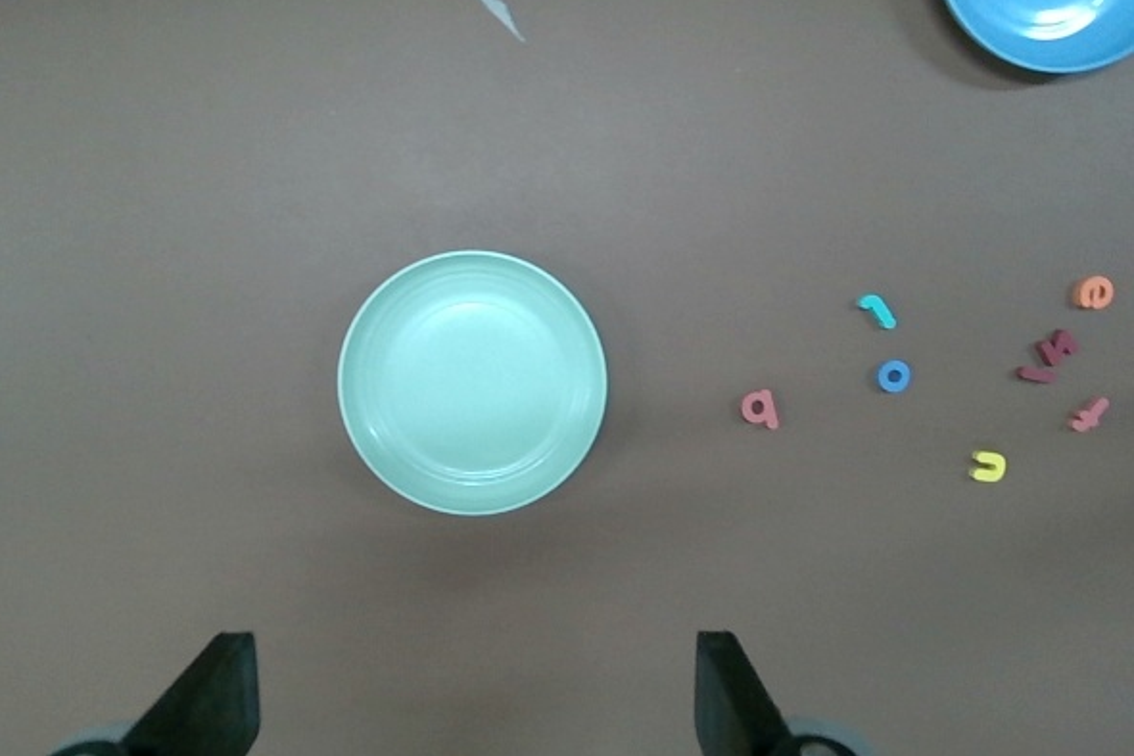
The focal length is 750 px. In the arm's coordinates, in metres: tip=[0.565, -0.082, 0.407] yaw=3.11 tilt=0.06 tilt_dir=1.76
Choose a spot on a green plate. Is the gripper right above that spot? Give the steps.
Green plate: at (471, 377)
Spot straight below the gripper: (505, 369)
Gap right in the picture ~ -0.027 m
Gap up in the picture ~ -0.005 m
Picture right, in the arm's axes = (cos(yaw), sin(yaw)) = (cos(3.11), sin(3.11)) = (-1.000, 0.032)
Picture up, in the arm's axes = (-sin(yaw), cos(yaw)) = (-0.032, -1.000)
Move = gap right * picture right + gap up * picture up = -0.027 * (-1.000, 0.032) + (-0.005) * (-0.032, -1.000) = (0.027, 0.004) m
Goal = tip + move = (0.565, -0.082) + (0.027, 0.004) = (0.592, -0.078) m
Distance to move = sqrt(0.027**2 + 0.004**2) = 0.027 m
Lined up (within 0.02 m)? 0.027 >= 0.02, so no
